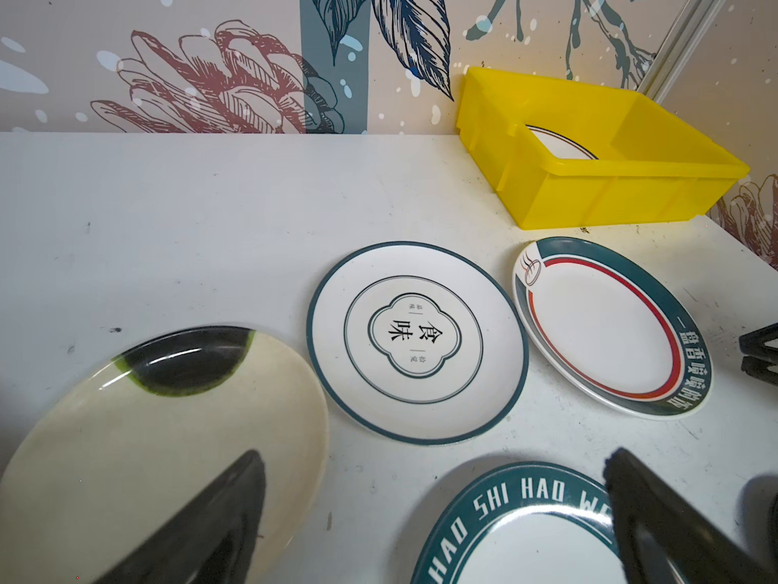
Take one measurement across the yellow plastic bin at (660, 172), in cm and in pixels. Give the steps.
Actual span ≈ 38.9 cm
Edges: (463, 142), (735, 181)
Span in pixels = √((735 - 463)² + (181 - 142)²) = 275 px
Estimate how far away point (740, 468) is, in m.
0.285
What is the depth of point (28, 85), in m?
0.342
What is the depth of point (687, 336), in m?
0.354
